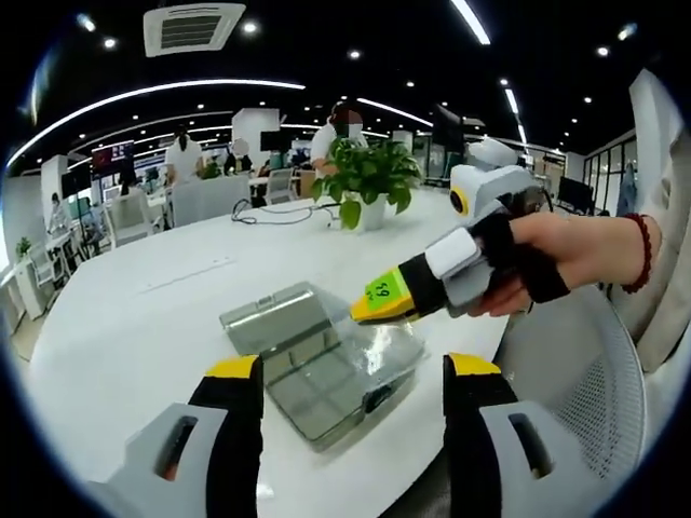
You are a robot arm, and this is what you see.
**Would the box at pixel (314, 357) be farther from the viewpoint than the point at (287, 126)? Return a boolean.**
False

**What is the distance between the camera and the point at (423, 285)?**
Approx. 13.5 centimetres.

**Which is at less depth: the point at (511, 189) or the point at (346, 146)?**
The point at (511, 189).

